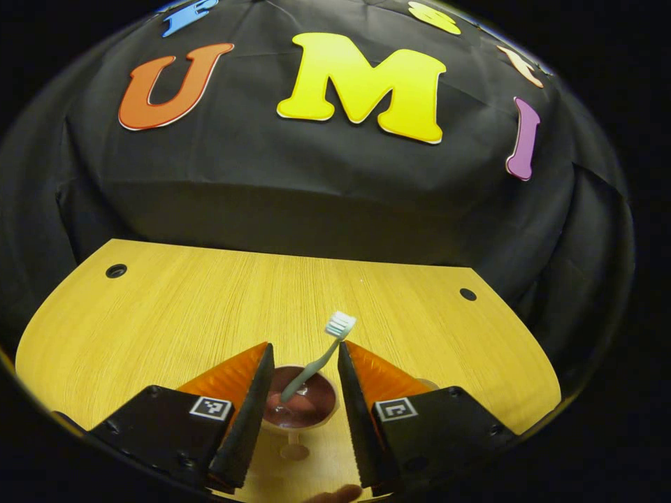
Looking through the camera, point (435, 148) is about 40cm away.
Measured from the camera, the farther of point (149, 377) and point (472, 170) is point (472, 170).
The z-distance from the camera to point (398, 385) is 9cm.
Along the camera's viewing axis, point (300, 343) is 28cm out.
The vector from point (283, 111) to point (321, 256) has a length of 37cm.
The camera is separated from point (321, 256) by 51cm.
